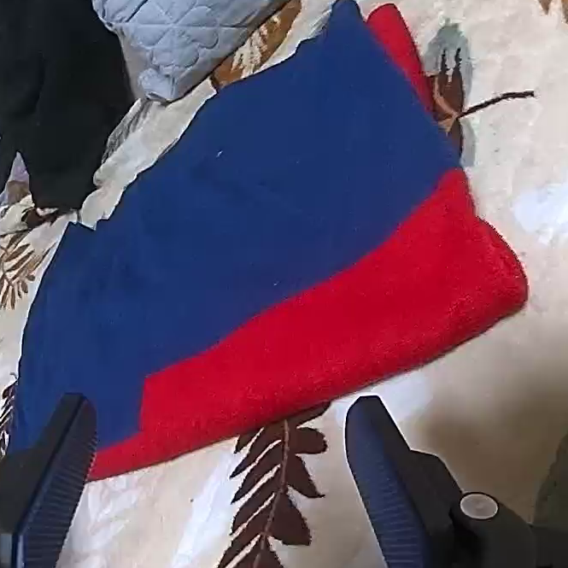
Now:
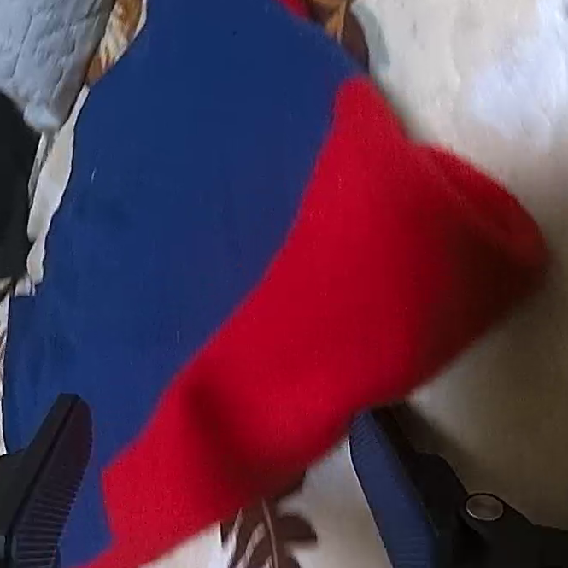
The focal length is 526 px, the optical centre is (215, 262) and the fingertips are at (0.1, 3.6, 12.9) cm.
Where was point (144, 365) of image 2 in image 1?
[212, 306]
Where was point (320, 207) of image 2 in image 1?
[407, 239]
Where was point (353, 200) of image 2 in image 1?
[433, 233]
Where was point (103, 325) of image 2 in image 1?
[187, 267]
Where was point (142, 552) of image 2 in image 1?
[161, 448]
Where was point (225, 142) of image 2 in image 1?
[351, 172]
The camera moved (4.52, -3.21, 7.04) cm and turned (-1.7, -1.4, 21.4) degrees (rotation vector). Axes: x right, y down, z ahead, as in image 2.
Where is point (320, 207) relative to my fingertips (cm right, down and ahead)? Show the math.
Match in image 1: (407, 239)
Lens distortion: too large to triangulate
Depth: about 12.1 cm
Right of the camera = (x - centre x) * depth / focal length = (320 - 215) * 12.1 / 526 = 2.4 cm
Down from the camera = (y - centre y) * depth / focal length = (207 - 262) * 12.1 / 526 = -1.3 cm
Offset = (right, down, depth) - fingertips = (2.4, -1.3, 12.1) - (0.1, 3.6, 12.9) = (2.3, -4.9, -0.8) cm
Is that point where the fingertips would close? no
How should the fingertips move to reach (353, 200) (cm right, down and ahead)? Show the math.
Match in image 1: (433, 233)
Lens distortion: too large to triangulate
Depth: about 11.0 cm
Right of the camera = (x - centre x) * depth / focal length = (353 - 215) * 11.0 / 526 = 2.9 cm
Down from the camera = (y - centre y) * depth / focal length = (200 - 262) * 11.0 / 526 = -1.3 cm
Offset = (right, down, depth) - fingertips = (2.9, -1.3, 11.0) - (0.1, 3.6, 12.9) = (2.8, -4.9, -1.9) cm
Is that point where the fingertips would close? no
